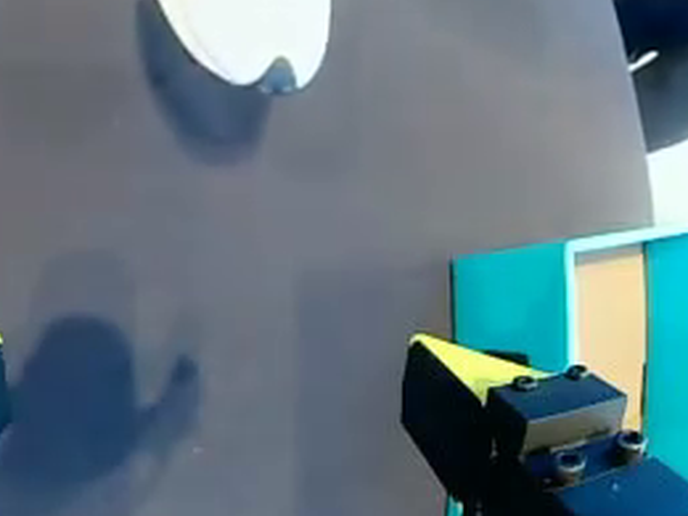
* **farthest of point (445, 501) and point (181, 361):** point (445, 501)
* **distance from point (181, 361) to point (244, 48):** 9 inches
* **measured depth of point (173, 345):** 15 inches
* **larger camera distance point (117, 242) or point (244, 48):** point (117, 242)
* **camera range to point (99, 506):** 14 inches
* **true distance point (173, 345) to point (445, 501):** 12 inches
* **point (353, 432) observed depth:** 18 inches
